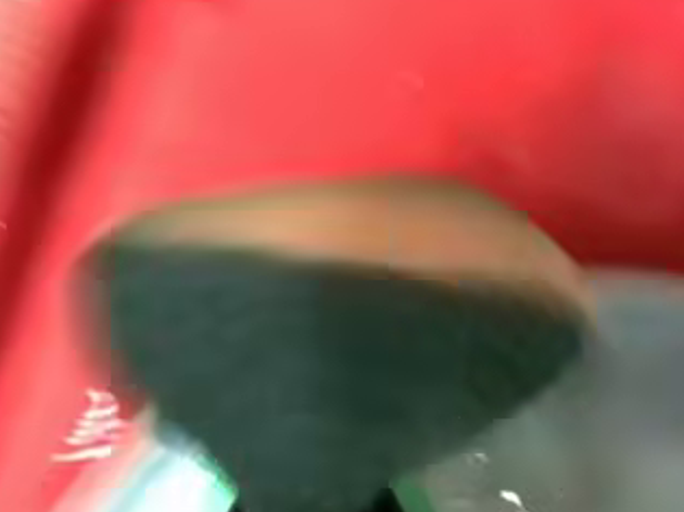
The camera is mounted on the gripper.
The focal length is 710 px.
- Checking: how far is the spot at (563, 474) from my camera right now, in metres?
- 0.13 m
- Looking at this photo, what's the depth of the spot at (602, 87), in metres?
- 0.12 m
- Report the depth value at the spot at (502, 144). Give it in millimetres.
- 119 mm
